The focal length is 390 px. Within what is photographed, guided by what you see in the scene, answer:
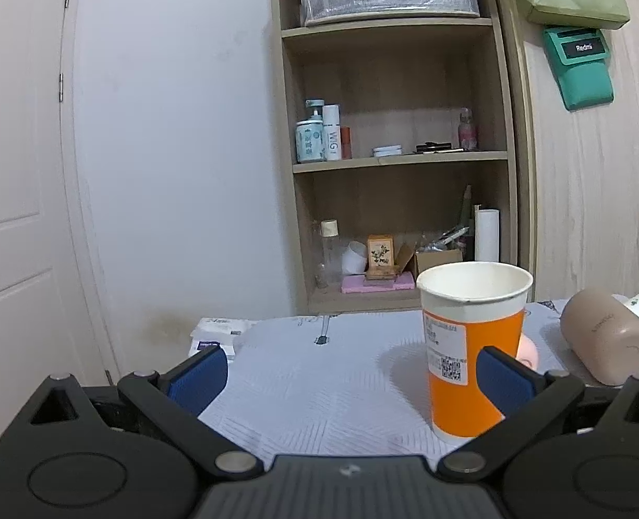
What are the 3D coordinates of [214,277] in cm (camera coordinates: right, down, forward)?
(-34.5, 5.9, 124.0)

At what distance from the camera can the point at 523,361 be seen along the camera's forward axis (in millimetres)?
305

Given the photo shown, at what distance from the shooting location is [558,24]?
54.8 centimetres

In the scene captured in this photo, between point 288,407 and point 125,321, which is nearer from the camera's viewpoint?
point 288,407

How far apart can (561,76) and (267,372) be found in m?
0.738

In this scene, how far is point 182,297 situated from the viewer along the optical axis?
4.184 feet

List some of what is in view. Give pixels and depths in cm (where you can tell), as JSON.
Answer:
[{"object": "white packet", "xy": [218, 332], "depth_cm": 102.3}, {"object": "tan cup", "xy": [606, 335], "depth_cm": 28.1}, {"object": "orange paper cup", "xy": [471, 348]}]

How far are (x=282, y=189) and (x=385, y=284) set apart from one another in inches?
17.18

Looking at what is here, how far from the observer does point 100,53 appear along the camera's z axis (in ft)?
3.548

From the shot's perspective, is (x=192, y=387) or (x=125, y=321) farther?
(x=125, y=321)

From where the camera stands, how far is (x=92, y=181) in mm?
1198

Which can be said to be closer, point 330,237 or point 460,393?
point 460,393

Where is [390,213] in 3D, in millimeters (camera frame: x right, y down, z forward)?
(196, -127, 1054)

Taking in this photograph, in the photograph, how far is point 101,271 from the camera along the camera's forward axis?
1277 mm

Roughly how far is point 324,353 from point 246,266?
0.802 meters

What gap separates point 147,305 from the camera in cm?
129.9

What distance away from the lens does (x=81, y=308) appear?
1166mm

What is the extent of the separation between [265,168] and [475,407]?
0.994 meters
